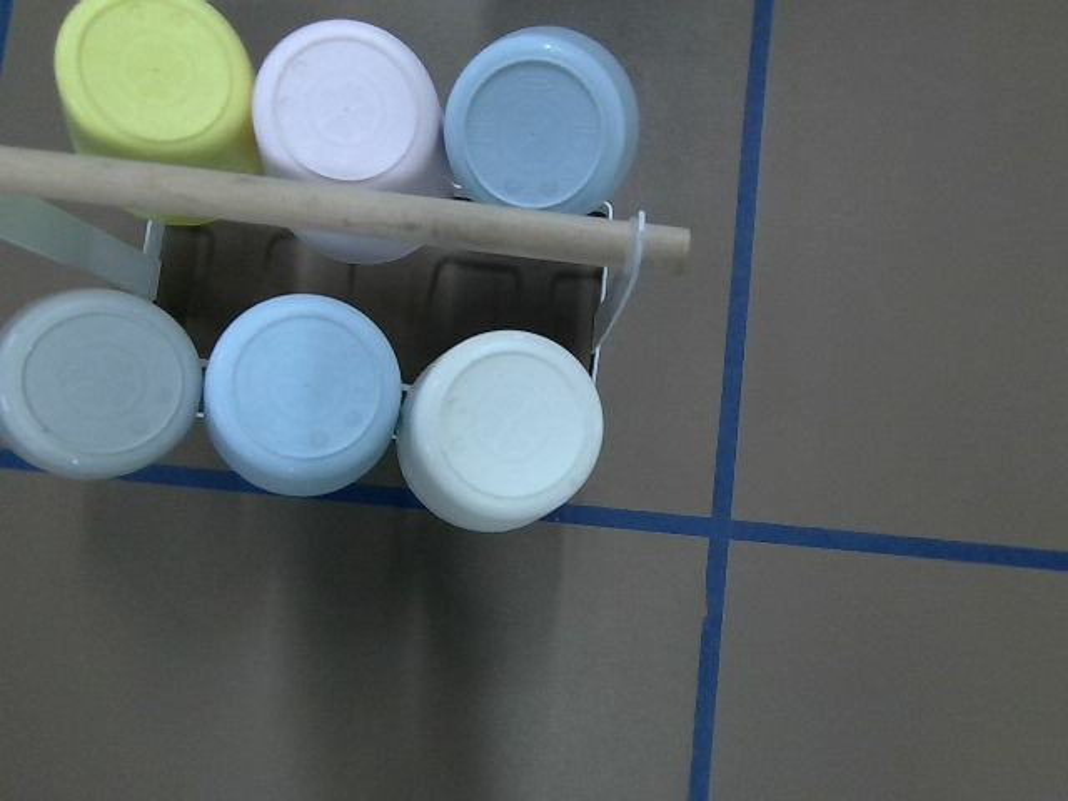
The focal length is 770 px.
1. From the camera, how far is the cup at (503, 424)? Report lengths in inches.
Depth: 9 in.
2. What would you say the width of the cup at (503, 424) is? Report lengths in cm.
Around 7 cm across.
